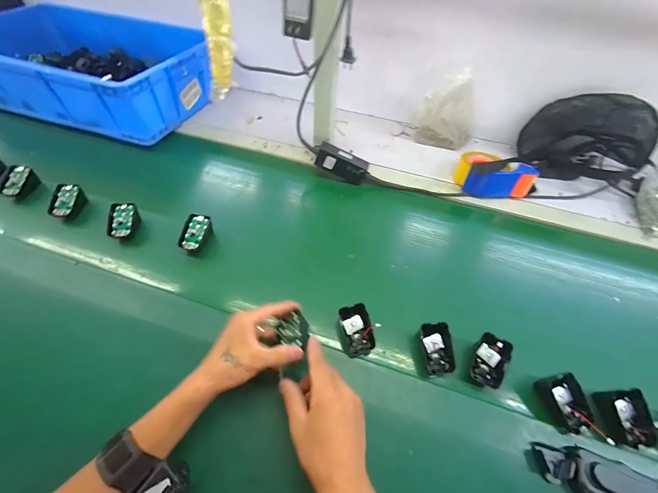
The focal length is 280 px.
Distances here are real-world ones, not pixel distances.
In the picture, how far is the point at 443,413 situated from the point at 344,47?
60.6 centimetres

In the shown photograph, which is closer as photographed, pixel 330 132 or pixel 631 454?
pixel 631 454

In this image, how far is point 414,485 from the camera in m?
0.332

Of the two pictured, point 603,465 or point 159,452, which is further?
point 603,465

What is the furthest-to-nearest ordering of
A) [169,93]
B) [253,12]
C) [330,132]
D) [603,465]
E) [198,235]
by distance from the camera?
[253,12], [169,93], [330,132], [198,235], [603,465]

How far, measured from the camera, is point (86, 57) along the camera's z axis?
0.851m

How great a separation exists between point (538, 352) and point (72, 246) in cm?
94.4

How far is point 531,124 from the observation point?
69.5 centimetres

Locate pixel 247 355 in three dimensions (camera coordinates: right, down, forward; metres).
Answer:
(-0.096, 0.129, 0.329)

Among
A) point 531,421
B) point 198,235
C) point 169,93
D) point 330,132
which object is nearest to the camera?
point 531,421

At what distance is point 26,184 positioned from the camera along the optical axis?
57.3 cm

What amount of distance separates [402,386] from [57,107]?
3.144 feet

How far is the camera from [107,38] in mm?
1166

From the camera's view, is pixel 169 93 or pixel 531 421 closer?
pixel 531 421

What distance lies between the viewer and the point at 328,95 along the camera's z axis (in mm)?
558

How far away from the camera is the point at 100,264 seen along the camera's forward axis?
1.602ft

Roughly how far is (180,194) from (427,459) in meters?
0.739

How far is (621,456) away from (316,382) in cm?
40.2

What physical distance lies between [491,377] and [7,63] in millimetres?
1202

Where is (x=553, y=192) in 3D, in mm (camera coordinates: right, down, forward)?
(540, -131, 672)

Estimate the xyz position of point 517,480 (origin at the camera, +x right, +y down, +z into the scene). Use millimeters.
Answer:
(227, 283, 336)

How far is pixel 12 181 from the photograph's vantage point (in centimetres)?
56.0

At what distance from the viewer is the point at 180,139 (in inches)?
28.92
